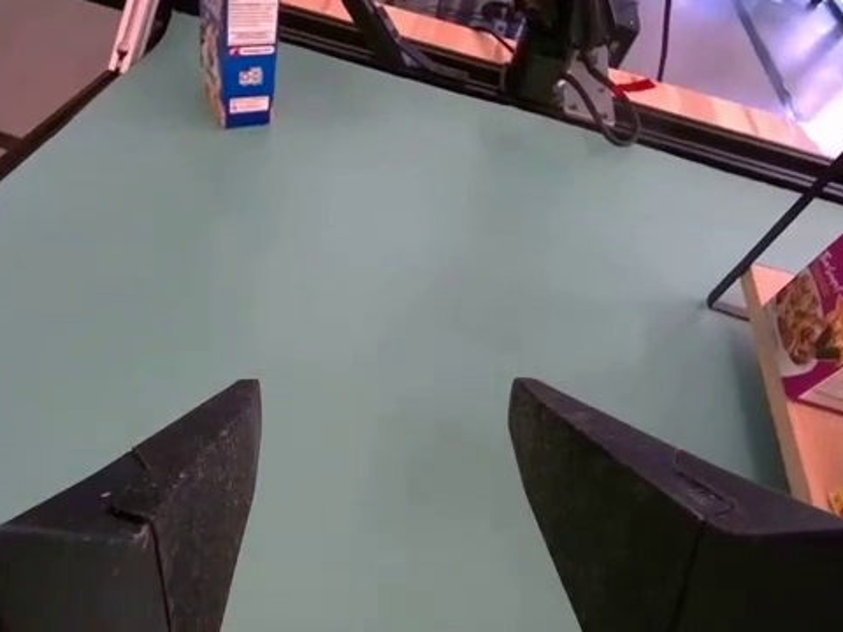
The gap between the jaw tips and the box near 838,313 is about 32.3 centimetres.
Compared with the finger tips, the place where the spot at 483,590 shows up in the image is lower.
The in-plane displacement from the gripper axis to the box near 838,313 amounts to 25.5 centimetres to the right and 5.2 centimetres down.
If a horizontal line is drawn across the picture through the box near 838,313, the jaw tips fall below it.
